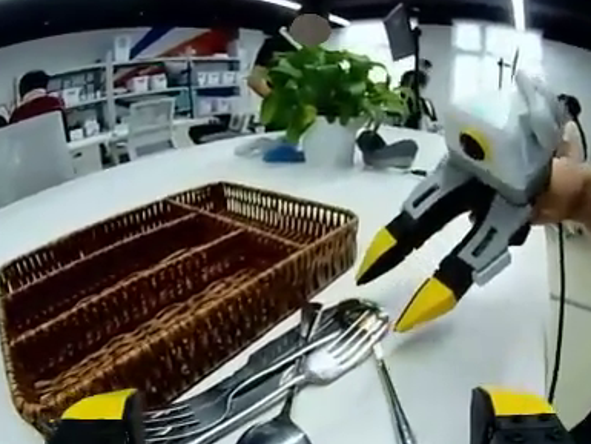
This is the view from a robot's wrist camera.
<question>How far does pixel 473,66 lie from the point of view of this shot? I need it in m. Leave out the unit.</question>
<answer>3.656</answer>
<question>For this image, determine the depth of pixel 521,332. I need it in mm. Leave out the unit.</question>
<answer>231</answer>
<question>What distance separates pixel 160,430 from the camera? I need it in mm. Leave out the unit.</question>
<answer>155</answer>
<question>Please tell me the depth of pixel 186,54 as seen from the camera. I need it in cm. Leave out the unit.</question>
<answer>428.2</answer>
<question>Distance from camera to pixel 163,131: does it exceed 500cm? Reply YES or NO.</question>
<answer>NO</answer>
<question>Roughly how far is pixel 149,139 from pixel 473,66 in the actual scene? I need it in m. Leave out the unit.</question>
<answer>4.128</answer>
